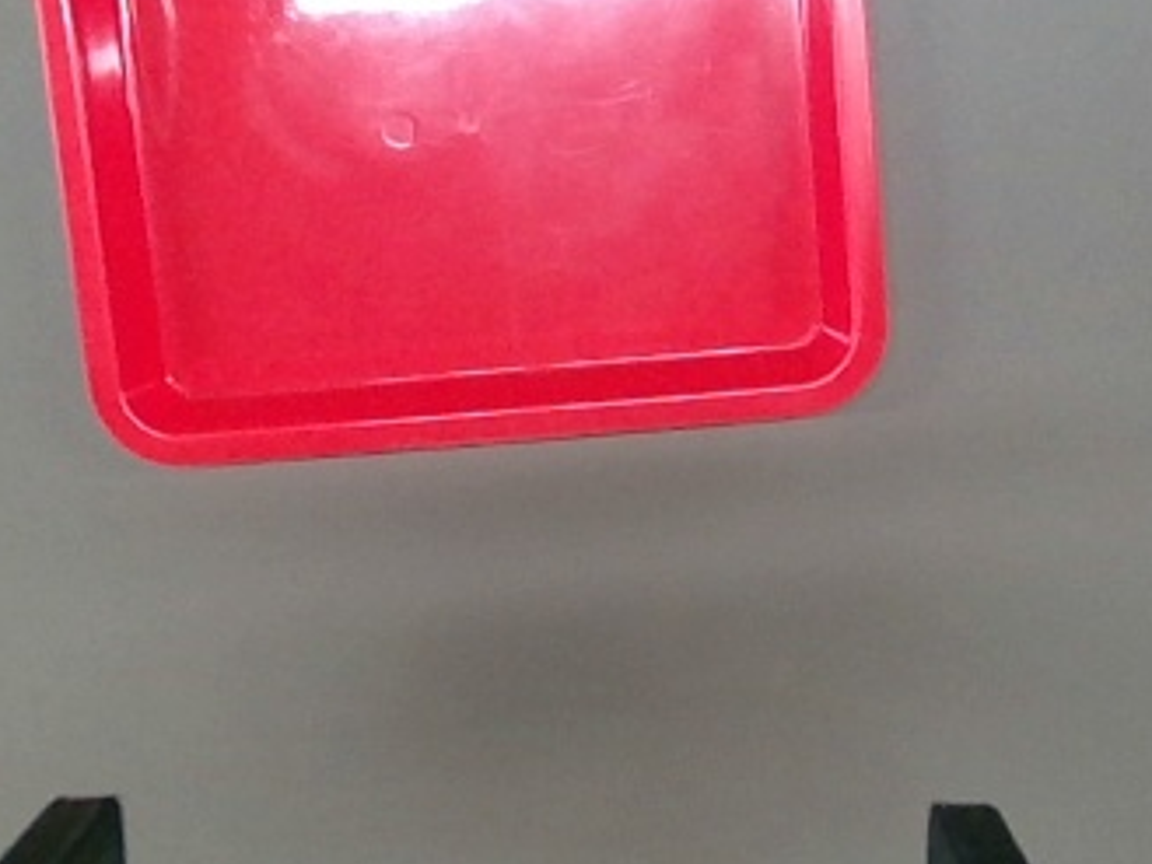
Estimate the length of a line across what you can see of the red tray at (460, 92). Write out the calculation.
True span: about 32.8 cm
Edges: (59, 149), (865, 78)
Span in pixels = sqrt((865 - 59)^2 + (149 - 78)^2) = 809 px
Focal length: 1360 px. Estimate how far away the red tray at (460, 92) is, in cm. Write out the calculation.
Distance = focal length * true span / span in pixels = 1360 * 32.8 / 809 = 55.1 cm
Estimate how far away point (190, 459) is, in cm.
56.5
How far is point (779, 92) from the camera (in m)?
0.57
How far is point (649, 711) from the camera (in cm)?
60.5
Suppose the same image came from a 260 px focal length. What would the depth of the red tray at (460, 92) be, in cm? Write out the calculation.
Distance = focal length * true span / span in pixels = 260 * 32.8 / 809 = 10.5 cm
